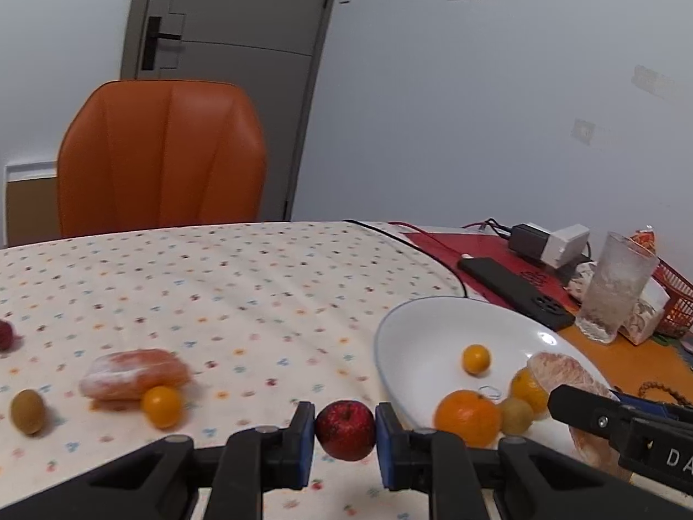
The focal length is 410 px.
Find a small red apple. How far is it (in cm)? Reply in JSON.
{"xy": [345, 428], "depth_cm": 13.5}
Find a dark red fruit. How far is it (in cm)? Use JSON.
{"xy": [0, 333], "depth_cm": 22.6}
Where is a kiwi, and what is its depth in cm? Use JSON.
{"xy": [27, 411], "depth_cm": 18.3}
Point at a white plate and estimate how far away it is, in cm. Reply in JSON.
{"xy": [424, 326], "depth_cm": 33.8}
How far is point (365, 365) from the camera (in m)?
0.32
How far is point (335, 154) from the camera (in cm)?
164.4
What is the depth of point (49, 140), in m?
1.25
